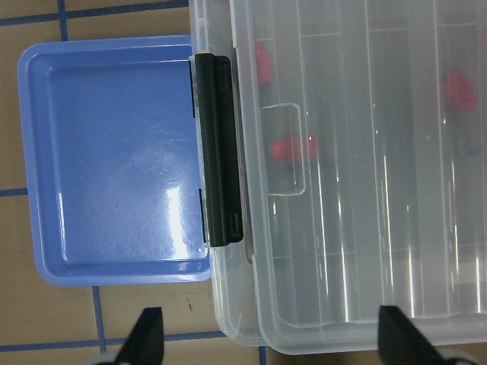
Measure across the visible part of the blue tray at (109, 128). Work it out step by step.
Physical size ≈ 33.4 cm
Opposite edges: (102, 41), (123, 284)
Size in pixels = sqrt((123 - 102)^2 + (284 - 41)^2) = 244 px
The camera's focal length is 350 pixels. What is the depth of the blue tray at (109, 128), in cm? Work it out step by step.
Depth = focal length * physical size / size in pixels = 350 * 33.4 / 244 = 47.9 cm
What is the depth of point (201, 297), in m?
0.516
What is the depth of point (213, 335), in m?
0.520
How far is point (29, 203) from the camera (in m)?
0.485
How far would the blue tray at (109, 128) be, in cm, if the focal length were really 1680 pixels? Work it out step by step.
Depth = focal length * physical size / size in pixels = 1680 * 33.4 / 244 = 230.0 cm
